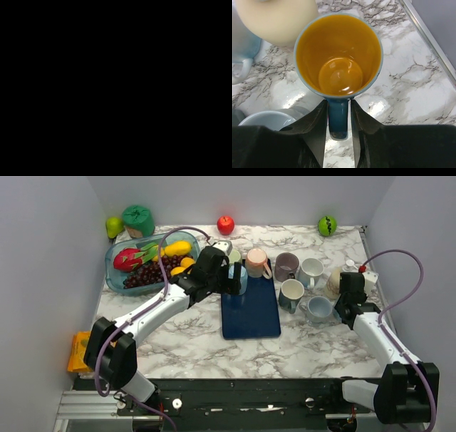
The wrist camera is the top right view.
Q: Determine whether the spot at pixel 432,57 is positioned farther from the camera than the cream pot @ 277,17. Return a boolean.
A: true
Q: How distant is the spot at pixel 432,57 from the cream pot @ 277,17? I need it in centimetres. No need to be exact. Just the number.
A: 26
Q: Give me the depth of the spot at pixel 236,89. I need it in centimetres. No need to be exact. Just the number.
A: 24
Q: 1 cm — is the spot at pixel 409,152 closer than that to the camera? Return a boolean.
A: false
